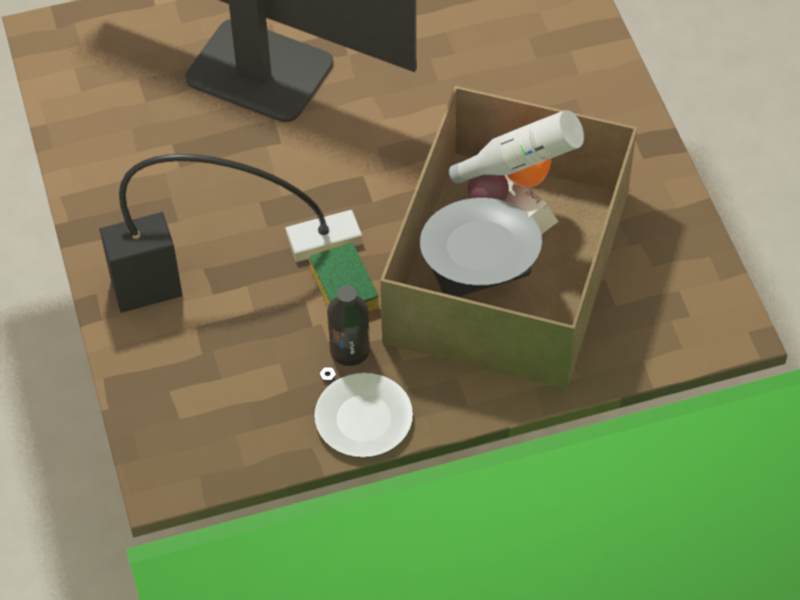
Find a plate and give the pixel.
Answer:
(363, 414)

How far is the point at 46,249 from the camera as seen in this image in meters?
4.258

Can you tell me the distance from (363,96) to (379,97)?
28 mm

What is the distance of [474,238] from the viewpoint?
309.3 cm

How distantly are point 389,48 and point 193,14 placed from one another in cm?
47.0

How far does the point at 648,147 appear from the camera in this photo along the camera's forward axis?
10.990ft

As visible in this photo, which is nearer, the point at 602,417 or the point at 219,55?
the point at 219,55

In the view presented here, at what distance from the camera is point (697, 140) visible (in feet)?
14.470

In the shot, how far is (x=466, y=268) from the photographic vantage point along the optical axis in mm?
3049

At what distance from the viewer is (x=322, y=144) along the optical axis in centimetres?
336.0

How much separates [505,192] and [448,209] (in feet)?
0.325

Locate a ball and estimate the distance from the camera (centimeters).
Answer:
(488, 187), 314.0 centimeters

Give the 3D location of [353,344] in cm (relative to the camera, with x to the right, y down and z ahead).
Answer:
(-7.1, 6.8, 305.9)

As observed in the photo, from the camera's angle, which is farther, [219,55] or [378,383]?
[219,55]

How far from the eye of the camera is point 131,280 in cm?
310.7

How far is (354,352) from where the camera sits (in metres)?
3.077

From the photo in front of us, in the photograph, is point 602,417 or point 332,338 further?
point 602,417

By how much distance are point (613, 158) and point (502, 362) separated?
407mm

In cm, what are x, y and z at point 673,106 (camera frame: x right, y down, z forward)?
(61.2, -43.3, 446.7)
